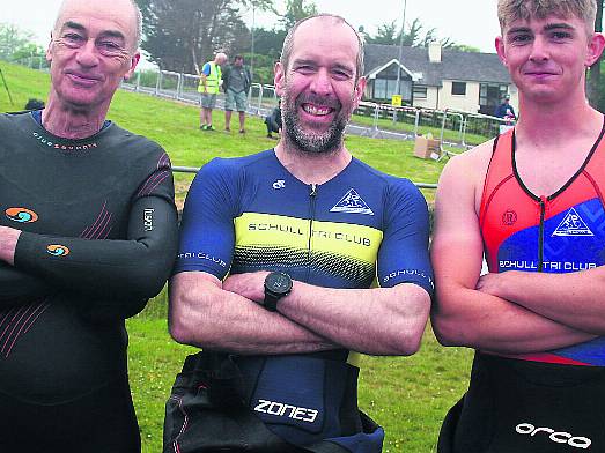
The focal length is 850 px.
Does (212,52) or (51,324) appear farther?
(212,52)

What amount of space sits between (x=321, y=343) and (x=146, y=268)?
2.34 ft

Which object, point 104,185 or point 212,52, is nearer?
point 104,185

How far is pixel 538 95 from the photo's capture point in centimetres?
334

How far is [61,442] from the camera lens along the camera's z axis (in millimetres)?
3298

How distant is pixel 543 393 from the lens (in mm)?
3243

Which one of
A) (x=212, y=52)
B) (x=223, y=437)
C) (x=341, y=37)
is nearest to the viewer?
(x=223, y=437)

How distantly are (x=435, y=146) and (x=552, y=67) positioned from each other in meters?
20.1

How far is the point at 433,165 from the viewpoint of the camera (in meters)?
21.7

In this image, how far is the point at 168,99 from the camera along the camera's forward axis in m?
32.0

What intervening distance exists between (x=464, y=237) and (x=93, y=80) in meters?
1.62

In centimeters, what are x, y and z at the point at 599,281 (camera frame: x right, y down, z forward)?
(108, 20, 309)

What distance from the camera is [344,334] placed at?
3137mm

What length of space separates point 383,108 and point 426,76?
45707 mm

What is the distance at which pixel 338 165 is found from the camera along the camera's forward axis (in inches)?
142

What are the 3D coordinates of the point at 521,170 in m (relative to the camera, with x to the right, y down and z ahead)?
(0.88, -0.23, 3.42)

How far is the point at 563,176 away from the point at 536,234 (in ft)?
0.84

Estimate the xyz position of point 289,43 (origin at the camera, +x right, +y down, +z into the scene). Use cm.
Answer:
(-5, -78, 359)

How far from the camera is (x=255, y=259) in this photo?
11.1 ft

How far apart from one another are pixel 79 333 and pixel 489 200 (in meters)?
1.70

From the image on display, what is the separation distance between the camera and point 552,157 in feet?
11.2

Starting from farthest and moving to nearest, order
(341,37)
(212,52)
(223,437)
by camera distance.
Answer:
(212,52)
(341,37)
(223,437)
